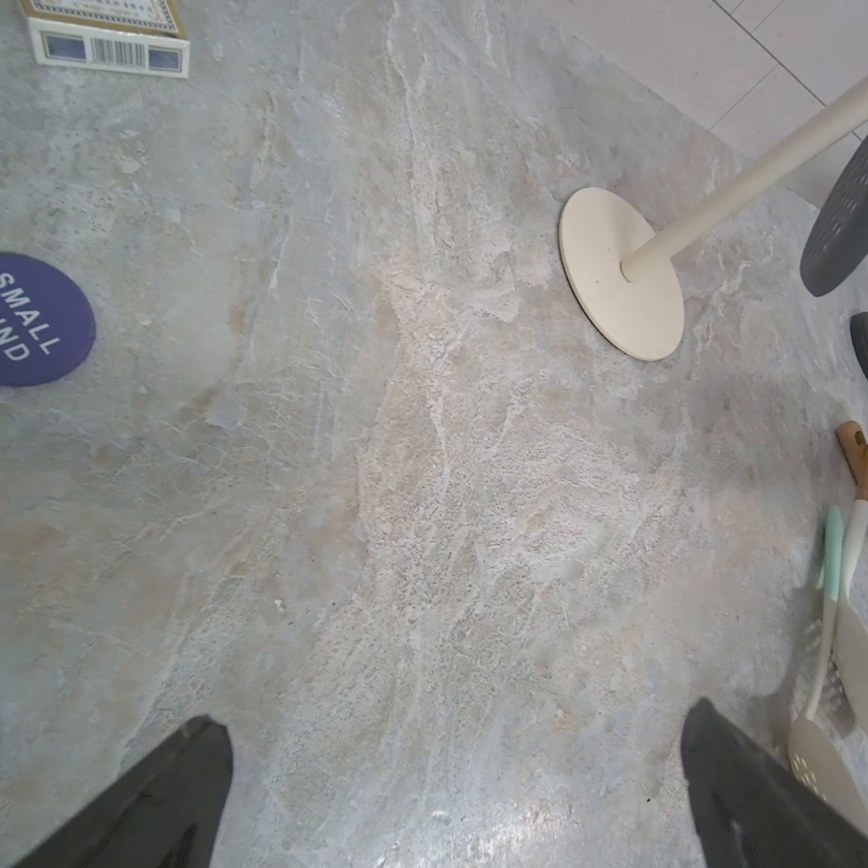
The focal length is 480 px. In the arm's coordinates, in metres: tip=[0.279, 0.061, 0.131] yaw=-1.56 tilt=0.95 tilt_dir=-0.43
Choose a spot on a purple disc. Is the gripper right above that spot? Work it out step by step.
Purple disc: at (4, 315)
Going straight down, the gripper lands at: (305, 689)
Offset right in the picture ≈ -0.120 m
Offset up in the picture ≈ 0.118 m
Picture right, in the arm's axes = (cos(yaw), sin(yaw)) = (cos(-1.56), sin(-1.56)) = (0.011, -1.000)
Picture up, in the arm's axes = (-sin(yaw), cos(yaw)) = (1.000, 0.011)
Move = offset right × picture right + offset up × picture up = -0.120 × (0.011, -1.000) + 0.118 × (1.000, 0.011) = (0.117, 0.121) m
New position = tip + move = (0.279, 0.061) + (0.117, 0.121) = (0.396, 0.182) m
Length of the move = √(0.117² + 0.121²) = 0.168 m
Lined up (within 0.02 m)? 0.168 ≥ 0.02, so no
